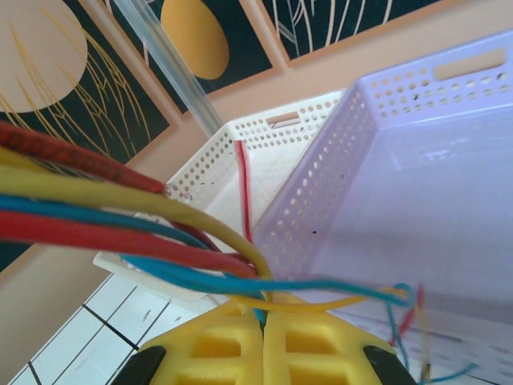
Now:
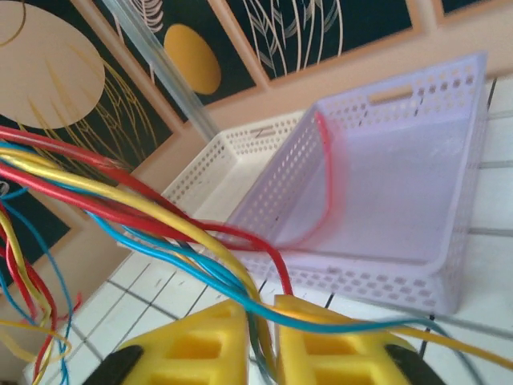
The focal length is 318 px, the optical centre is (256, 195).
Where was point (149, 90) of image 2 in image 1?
[142, 72]
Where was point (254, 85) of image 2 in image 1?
[270, 66]
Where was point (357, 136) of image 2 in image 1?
[411, 124]
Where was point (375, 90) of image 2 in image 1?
[447, 58]
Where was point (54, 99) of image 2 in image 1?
[20, 75]
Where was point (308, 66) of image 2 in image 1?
[341, 38]
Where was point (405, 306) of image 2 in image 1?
out of view
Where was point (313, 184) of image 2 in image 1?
[357, 185]
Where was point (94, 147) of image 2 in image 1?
[71, 138]
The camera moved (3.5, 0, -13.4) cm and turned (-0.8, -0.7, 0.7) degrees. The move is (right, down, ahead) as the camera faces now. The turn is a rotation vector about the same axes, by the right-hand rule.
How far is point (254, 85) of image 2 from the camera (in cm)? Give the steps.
In image 1: (270, 66)
Lens distortion: small
With the camera's turn undone = (270, 66) rotated by (0.8, 0.7, -0.7) degrees = (272, 61)
Disparity in y = 61 - 85 = -24 px
Pixels from centre = 61 - 195 = -134 px
Depth = (focal length * move down - pixels from centre * move ahead) / disparity = (318 * 0 - (-134) * (-13.4)) / (-24) = (0 - 1795.6) / (-24) = -1795.6 / (-24) = 74.8 cm
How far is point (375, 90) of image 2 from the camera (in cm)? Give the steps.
In image 1: (447, 58)
Lens distortion: small
With the camera's turn undone = (447, 58) rotated by (0.8, 0.7, -0.7) degrees = (452, 49)
Disparity in x = 452 - 375 = 77 px
Pixels from centre = 452 - 256 = 196 px
Depth = (focal length * move right - pixels from centre * move ahead) / disparity = (318 * 3.5 - 196 * (-13.4)) / 77 = (1113 - (-2626.4)) / 77 = 3739.4 / 77 = 48.6 cm
